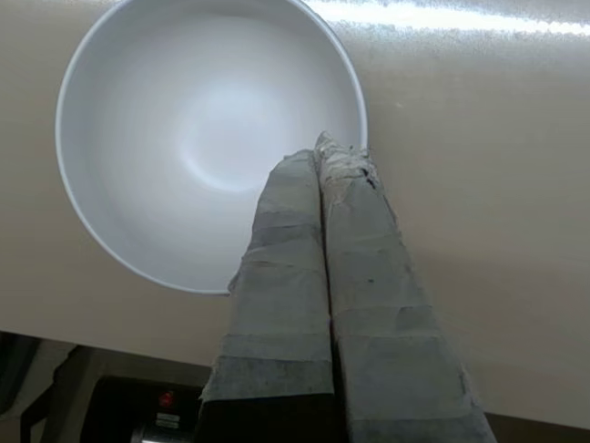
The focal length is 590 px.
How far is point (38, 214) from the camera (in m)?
0.290
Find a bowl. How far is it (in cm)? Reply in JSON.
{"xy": [208, 84], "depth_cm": 26.2}
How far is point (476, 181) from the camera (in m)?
0.261
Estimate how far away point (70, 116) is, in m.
0.217
